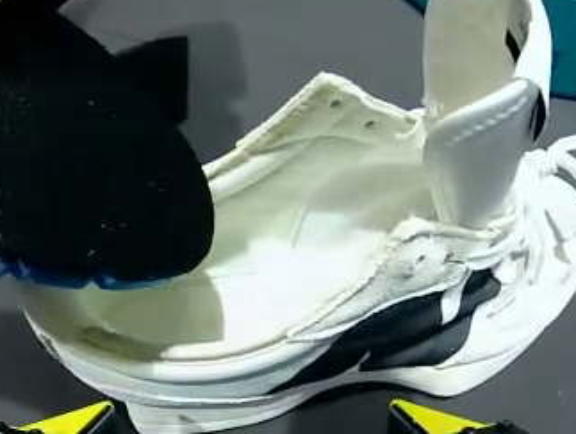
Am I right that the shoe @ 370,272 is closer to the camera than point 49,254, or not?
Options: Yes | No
No
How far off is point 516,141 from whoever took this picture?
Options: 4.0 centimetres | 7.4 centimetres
7.4 centimetres
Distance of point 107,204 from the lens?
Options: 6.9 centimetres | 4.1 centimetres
6.9 centimetres
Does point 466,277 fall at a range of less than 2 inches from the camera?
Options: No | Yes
No
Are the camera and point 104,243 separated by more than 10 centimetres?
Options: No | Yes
No
